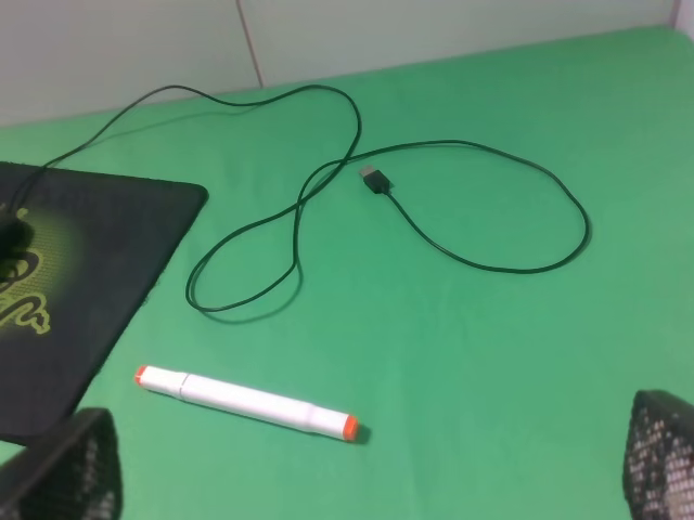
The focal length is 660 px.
Which has more distance from the camera: the point at (677, 139) or the point at (621, 257)? the point at (677, 139)
distance camera the point at (255, 40) around 66.9 centimetres
Identify whichever of the point at (265, 303) and the point at (137, 57) lies farther from the camera. the point at (137, 57)
Find the depth of the point at (140, 438). around 41.9 centimetres
How far away from the viewer does the point at (99, 343) sit? around 47.6 centimetres
